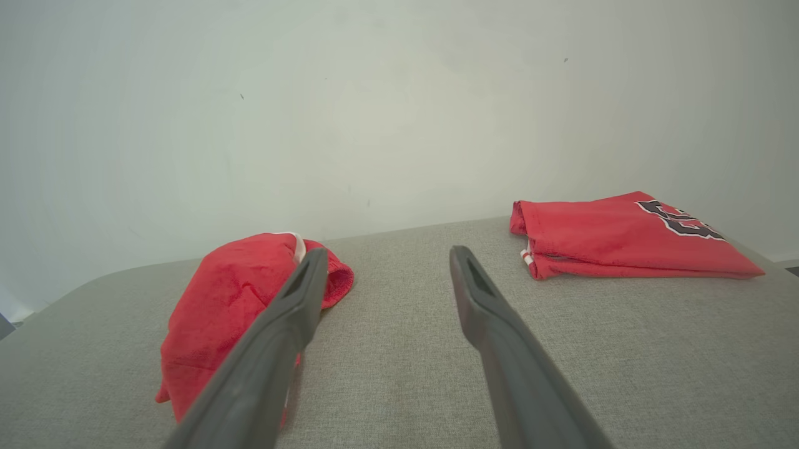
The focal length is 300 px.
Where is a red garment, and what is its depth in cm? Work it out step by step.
Location: (242, 273)
Edge pixels: (162, 375), (277, 233)
Span in pixels = sqrt((277 - 162)**2 + (375 - 233)**2) = 183 px
Physical span ~ 15.7 cm
Distance from the camera = focal length * physical span / span in pixels = 300 * 15.7 / 183 = 25.7 cm
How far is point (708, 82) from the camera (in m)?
0.497
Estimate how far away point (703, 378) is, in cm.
20.3
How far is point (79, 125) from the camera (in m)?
0.607
